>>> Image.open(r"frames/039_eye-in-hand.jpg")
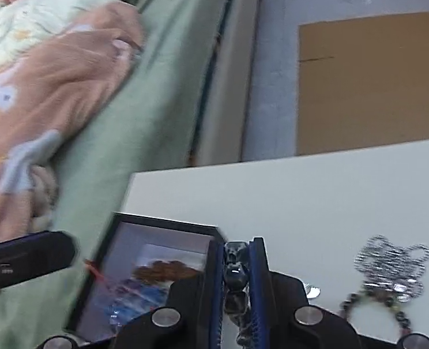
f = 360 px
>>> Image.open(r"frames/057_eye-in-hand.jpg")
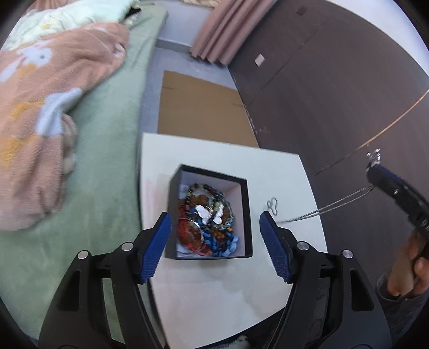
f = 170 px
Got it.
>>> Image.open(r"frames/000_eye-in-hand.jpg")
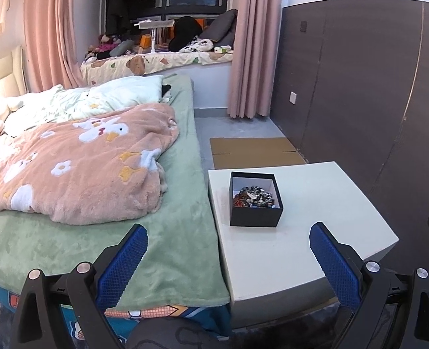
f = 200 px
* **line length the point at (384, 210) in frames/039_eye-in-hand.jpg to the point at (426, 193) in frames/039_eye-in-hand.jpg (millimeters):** 43
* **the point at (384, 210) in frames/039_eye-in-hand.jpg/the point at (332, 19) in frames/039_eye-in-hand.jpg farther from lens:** point at (332, 19) in frames/039_eye-in-hand.jpg
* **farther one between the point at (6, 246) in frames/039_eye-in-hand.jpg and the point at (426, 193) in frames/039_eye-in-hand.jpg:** point at (426, 193) in frames/039_eye-in-hand.jpg
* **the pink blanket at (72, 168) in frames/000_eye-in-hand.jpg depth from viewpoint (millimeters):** 442
